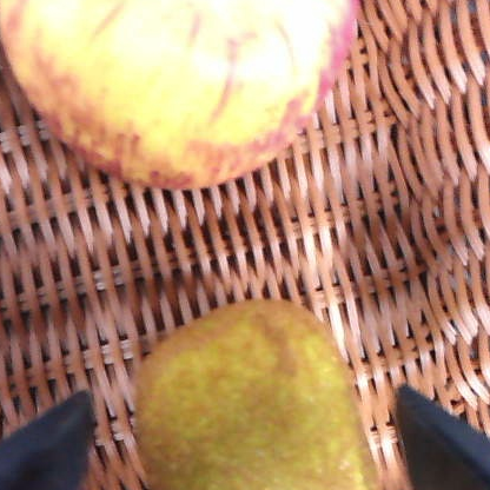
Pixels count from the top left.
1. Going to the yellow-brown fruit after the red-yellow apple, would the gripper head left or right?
Right
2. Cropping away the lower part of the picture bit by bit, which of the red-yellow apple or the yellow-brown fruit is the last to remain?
The red-yellow apple
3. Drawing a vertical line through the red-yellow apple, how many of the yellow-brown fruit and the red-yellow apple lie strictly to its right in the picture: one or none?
One
